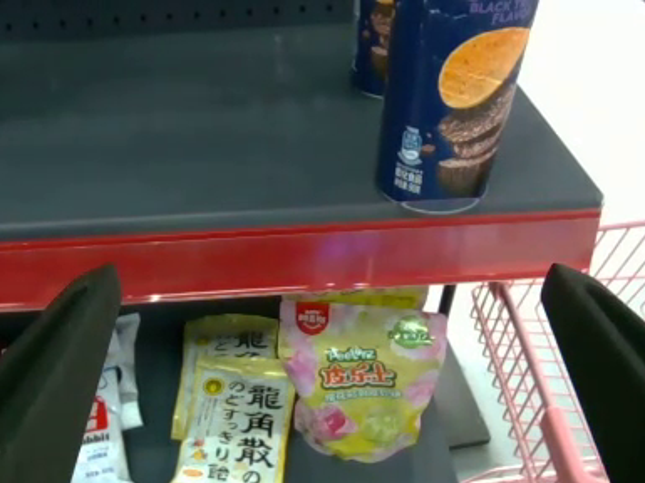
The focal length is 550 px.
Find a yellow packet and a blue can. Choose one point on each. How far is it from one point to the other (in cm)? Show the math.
Yellow packet: at (230, 467), depth ≈ 63.8 cm
Blue can: at (461, 39), depth ≈ 23.9 cm
Gap in the image plane ≈ 33.5 cm
Depth gap = 63.8 − 23.9 = 39.9 cm
Straight-line distance = √(gap in the image plane² + depth gap²) = √(33.5² + 39.9²) = 52.1 cm
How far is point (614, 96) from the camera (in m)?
2.06
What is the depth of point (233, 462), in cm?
64.0
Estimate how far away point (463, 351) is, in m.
1.28
